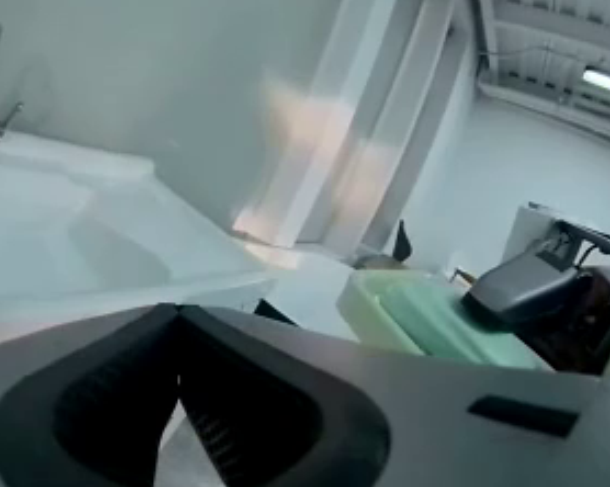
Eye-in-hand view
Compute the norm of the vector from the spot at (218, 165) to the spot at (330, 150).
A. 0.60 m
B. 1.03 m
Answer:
A
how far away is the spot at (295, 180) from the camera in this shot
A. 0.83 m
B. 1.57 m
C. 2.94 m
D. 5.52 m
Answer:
B
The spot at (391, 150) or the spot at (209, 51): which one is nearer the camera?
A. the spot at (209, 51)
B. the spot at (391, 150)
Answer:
A
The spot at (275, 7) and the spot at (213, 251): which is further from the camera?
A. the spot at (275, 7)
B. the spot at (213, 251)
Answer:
A
